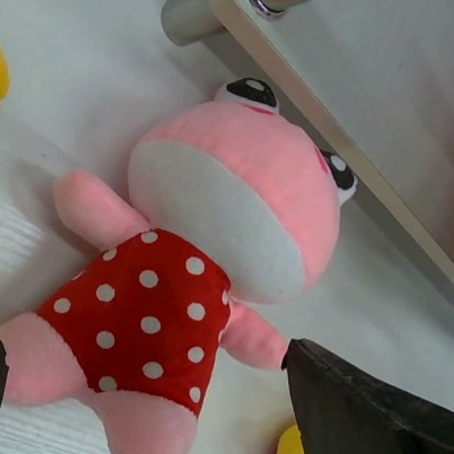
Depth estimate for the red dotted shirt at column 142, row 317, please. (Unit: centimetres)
21.5
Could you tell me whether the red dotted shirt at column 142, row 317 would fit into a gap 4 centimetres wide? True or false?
false
